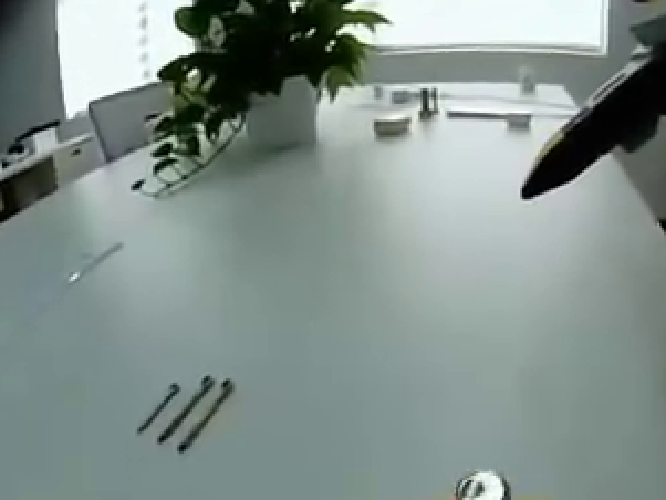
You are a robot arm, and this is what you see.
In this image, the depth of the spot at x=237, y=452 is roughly 0.206 m.
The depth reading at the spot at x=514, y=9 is 2.058 m.
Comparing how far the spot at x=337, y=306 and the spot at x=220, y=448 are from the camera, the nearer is the spot at x=220, y=448.
